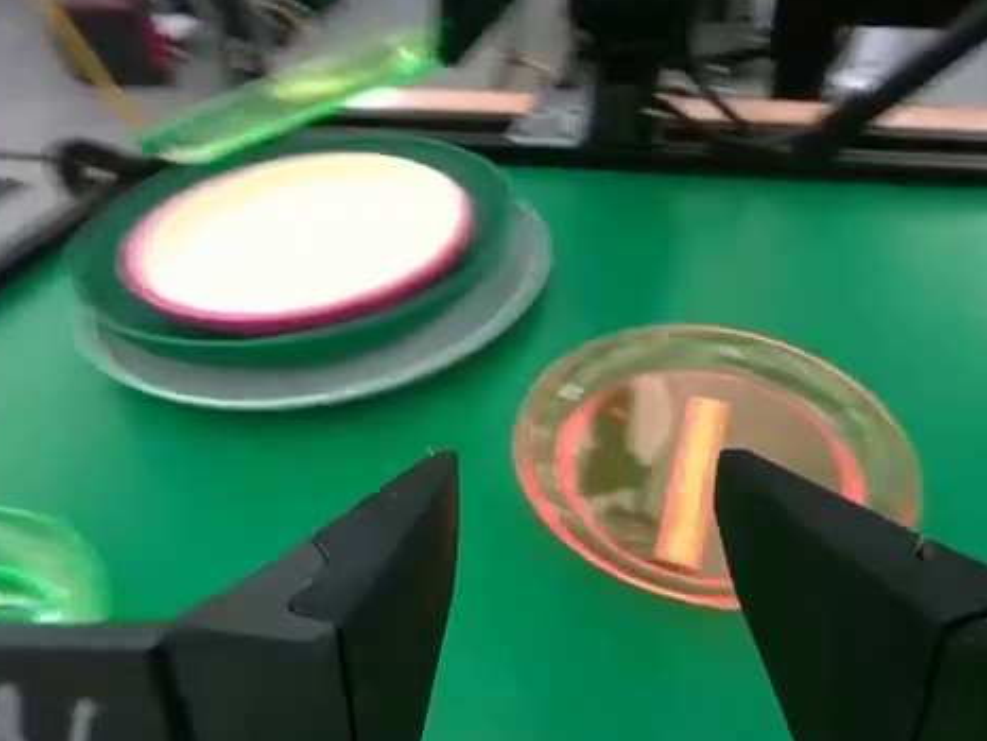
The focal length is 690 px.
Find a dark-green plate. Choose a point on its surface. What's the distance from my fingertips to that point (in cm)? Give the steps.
Where the fingertips would meet: pixel (585, 493), depth ≈ 11.0 cm
Dark-green plate: pixel (168, 336), depth ≈ 33.1 cm
Forward = object depth - fingertip depth = 33.1 - 11.0 = 22.1 cm
Right of the fingertips ≈ -18.1 cm
Down from the fingertips ≈ -3.7 cm
Total distance = sqrt(forward^2 + right^2 + down^2) = sqrt(22.1^2 + (-18.1)^2 + (-3.7)^2) = 28.8 cm
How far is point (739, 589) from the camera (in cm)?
9.8
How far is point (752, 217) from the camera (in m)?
0.456
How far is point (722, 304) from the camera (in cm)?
37.9
